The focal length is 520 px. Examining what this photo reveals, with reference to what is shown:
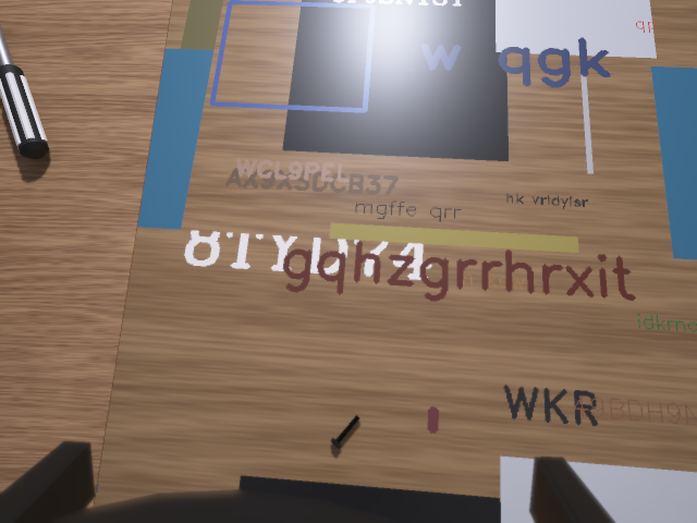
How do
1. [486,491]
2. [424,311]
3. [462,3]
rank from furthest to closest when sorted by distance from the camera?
[462,3]
[424,311]
[486,491]

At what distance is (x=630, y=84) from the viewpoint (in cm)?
29.3

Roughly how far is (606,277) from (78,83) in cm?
31.5

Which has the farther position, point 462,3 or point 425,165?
point 462,3

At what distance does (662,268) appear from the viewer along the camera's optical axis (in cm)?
26.0

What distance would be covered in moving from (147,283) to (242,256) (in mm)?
51

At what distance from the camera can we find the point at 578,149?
28.2cm

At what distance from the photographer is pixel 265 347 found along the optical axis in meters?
0.256

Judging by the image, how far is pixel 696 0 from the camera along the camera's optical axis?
309 mm

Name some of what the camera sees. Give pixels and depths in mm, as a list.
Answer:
- bolt [344,433]: 239 mm
- screwdriver [21,107]: 286 mm

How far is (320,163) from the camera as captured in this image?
0.937ft

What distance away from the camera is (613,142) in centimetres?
28.3

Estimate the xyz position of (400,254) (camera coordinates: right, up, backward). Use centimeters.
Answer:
(2.7, 0.4, -26.8)

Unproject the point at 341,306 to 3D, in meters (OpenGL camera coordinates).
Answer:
(-0.004, -0.023, -0.261)

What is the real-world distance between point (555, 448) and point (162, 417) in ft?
0.607

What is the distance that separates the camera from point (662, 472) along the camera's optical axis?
9.14 inches

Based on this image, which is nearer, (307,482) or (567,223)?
(307,482)

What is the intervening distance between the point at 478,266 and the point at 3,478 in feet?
0.820
